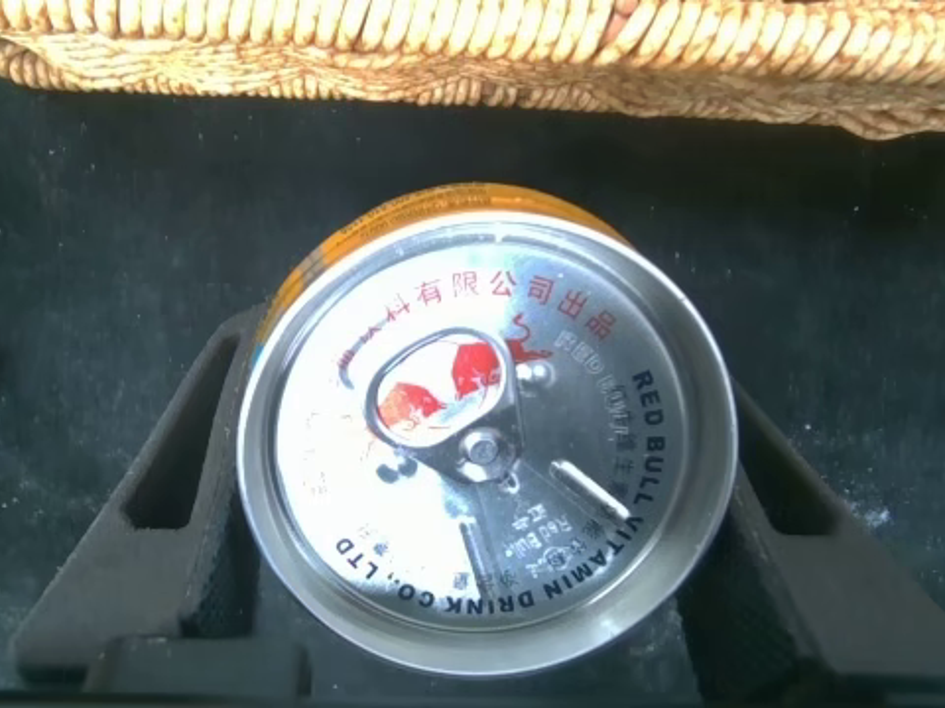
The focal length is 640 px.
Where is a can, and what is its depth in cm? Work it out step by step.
Location: (491, 423)
Endpoints: (316, 614), (642, 258)
Size in pixels = √((642 − 316)² + (614 − 258)²) = 483 px
Physical size ≈ 6.3 cm
Depth = focal length × physical size / size in pixels = 640 × 6.3 / 483 = 8.3 cm
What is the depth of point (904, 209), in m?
0.151
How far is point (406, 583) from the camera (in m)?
0.087
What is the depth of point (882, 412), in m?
0.163
